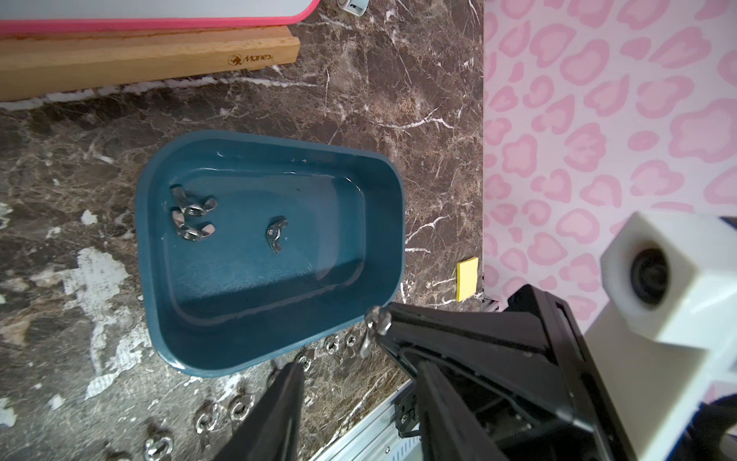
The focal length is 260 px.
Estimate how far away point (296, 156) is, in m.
0.242
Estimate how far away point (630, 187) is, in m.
0.487
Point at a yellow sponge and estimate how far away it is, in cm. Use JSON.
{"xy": [466, 271], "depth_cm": 55.2}
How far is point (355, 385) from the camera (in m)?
0.368
